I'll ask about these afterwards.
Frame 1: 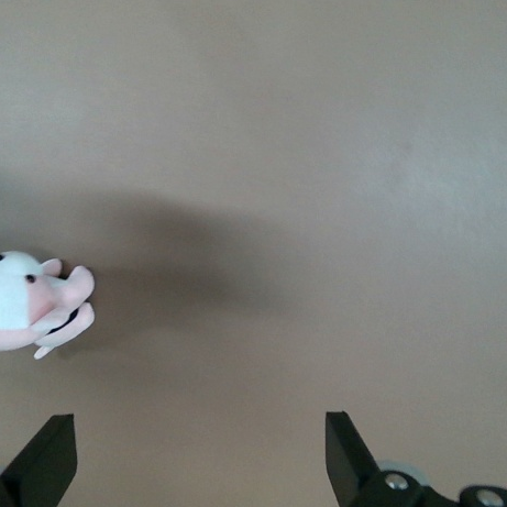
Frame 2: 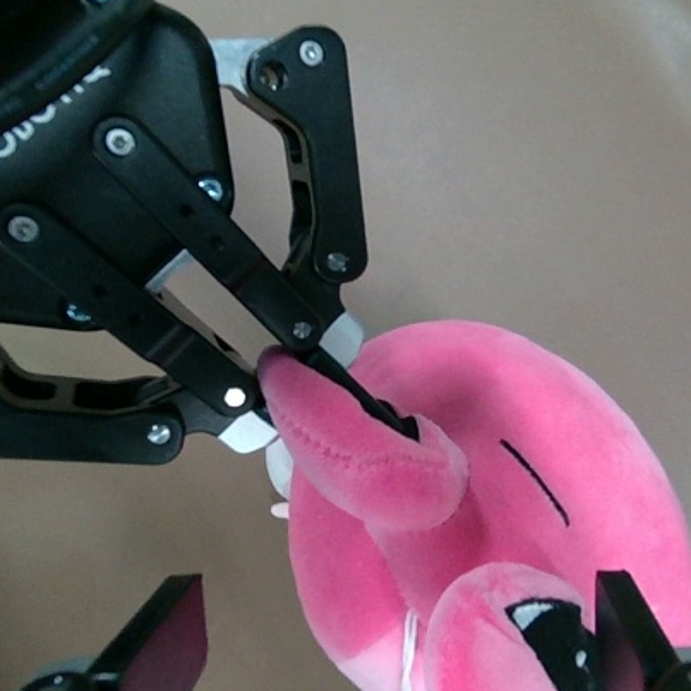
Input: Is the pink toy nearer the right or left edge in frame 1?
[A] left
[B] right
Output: [A]
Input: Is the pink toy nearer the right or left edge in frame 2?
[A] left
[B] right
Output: [B]
